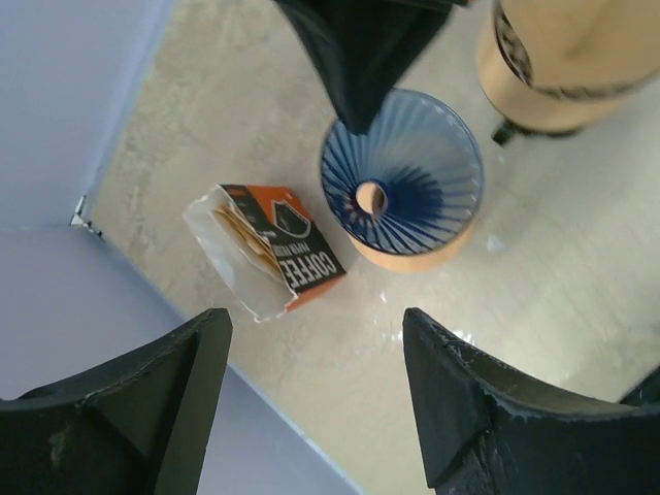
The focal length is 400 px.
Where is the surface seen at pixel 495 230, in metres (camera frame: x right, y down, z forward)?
(0.164, -0.021, 0.408)

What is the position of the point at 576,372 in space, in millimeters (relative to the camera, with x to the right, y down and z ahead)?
(238, 120, 391)

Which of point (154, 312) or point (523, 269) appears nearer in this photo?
point (523, 269)

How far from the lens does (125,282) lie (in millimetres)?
640

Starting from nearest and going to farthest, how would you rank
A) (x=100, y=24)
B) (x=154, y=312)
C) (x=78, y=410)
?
(x=78, y=410), (x=100, y=24), (x=154, y=312)

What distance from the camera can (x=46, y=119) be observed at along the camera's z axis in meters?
0.545

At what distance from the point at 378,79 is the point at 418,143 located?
0.058 m

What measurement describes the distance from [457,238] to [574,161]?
0.233m

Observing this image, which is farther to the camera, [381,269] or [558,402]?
[381,269]

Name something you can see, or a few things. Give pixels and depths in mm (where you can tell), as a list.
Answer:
- blue ribbed glass dripper [407,186]
- opened black-and-orange coffee filter box [266,251]
- brown lidded pot [562,62]: 225 mm

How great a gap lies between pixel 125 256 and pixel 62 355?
20.0cm

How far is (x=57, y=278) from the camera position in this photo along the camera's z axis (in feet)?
1.877

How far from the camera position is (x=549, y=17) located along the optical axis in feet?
0.747

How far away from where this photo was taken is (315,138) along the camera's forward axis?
0.478m

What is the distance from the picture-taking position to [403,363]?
46.1 cm

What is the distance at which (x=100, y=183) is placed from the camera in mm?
637

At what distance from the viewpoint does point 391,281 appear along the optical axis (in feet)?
1.497

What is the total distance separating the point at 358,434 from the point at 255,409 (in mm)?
157
